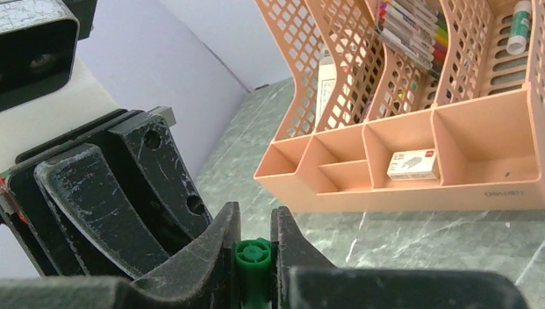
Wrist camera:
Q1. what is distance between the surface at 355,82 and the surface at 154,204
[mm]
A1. 462

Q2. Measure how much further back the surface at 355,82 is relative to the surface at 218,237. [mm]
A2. 460

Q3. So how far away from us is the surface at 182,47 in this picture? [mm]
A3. 923

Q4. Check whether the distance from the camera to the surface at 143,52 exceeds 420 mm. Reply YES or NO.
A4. YES

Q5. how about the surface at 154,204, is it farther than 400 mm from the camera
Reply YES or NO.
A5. NO

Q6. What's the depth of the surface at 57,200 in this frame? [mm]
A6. 129

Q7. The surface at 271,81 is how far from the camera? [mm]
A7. 973

